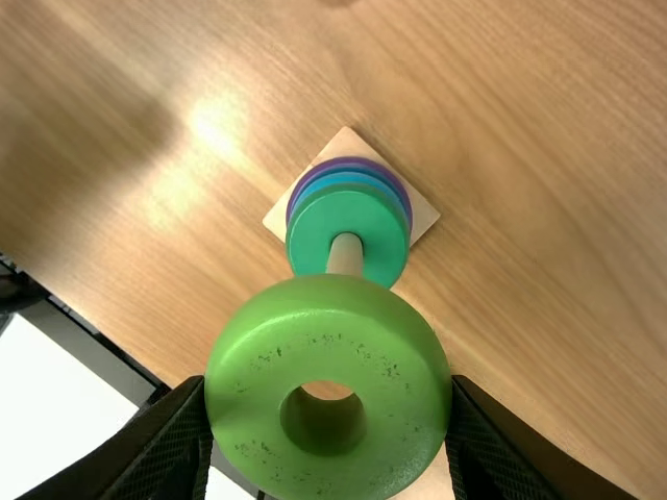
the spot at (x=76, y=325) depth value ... 36 cm
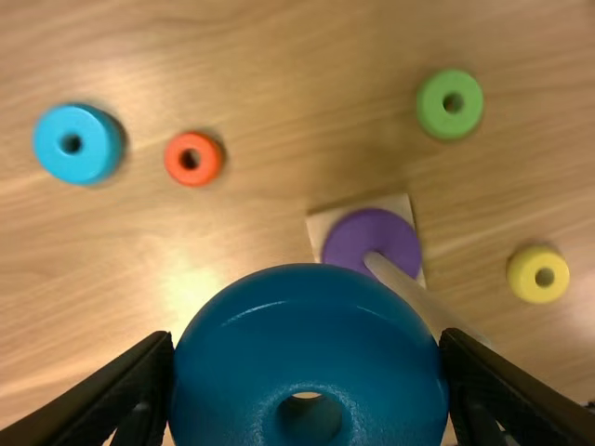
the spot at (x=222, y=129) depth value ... 29 cm
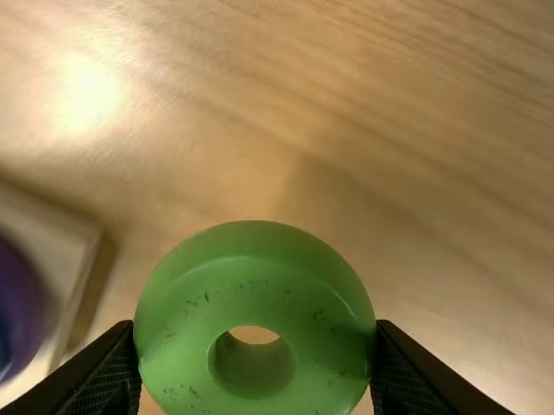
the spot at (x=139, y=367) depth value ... 8 cm
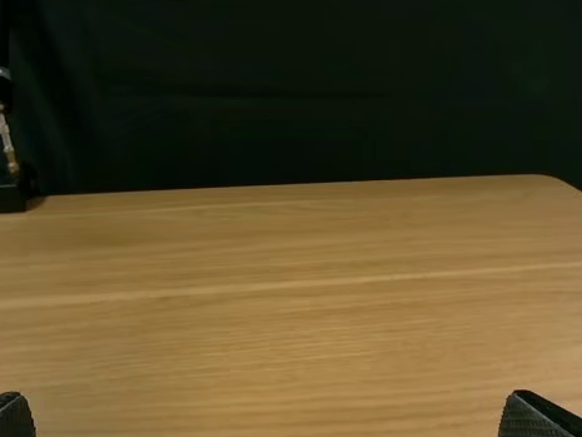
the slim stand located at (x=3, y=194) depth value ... 54 cm
